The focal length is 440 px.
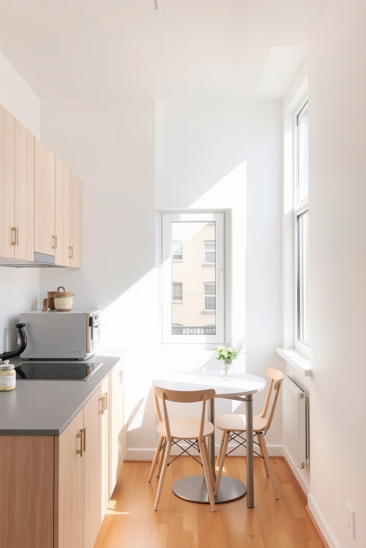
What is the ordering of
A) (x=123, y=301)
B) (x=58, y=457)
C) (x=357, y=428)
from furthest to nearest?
(x=123, y=301) > (x=357, y=428) > (x=58, y=457)

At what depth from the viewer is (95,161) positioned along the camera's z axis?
369cm

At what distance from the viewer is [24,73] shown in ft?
10.6

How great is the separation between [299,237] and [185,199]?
101 cm

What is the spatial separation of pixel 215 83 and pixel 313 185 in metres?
1.30

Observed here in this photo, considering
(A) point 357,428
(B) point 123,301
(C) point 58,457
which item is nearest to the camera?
(C) point 58,457

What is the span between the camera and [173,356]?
377 centimetres

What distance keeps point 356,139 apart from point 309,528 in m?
2.23

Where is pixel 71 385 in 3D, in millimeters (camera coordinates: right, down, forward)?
(-593, 589, 2330)

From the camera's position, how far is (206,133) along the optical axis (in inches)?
150

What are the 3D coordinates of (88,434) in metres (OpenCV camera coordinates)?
(-0.47, 0.79, 2.18)

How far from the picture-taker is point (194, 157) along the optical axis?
12.5ft

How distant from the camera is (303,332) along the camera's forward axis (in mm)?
3508

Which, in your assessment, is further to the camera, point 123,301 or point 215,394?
point 123,301

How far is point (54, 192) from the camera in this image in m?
2.96

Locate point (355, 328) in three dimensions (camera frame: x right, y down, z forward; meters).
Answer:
(0.79, 0.25, 2.03)

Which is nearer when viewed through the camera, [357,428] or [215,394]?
[357,428]

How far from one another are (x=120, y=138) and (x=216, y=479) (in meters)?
2.76

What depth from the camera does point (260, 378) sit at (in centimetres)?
323

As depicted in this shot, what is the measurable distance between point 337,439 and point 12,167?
2183mm

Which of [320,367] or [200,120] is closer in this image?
[320,367]

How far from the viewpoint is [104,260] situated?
3.67 meters

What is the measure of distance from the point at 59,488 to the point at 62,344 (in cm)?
150
